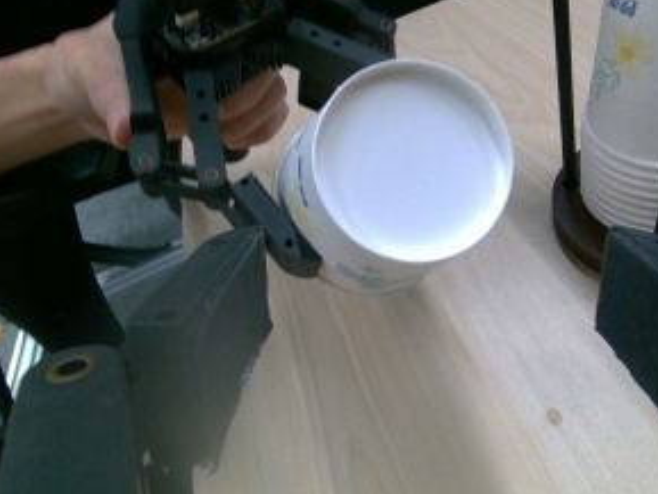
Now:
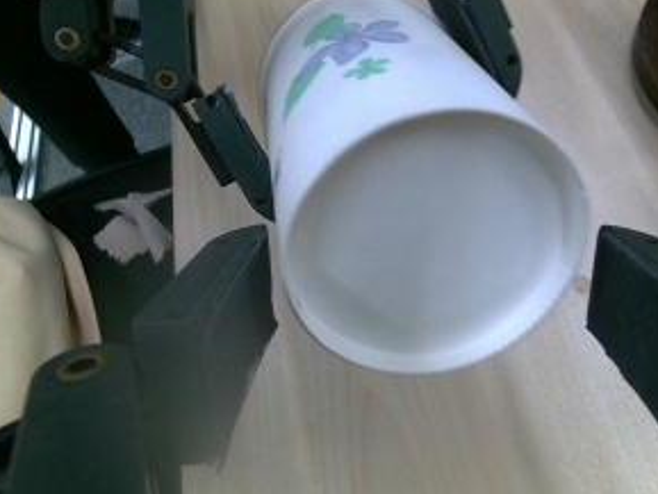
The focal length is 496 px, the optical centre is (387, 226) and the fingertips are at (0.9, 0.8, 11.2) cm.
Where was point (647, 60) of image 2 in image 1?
[565, 225]
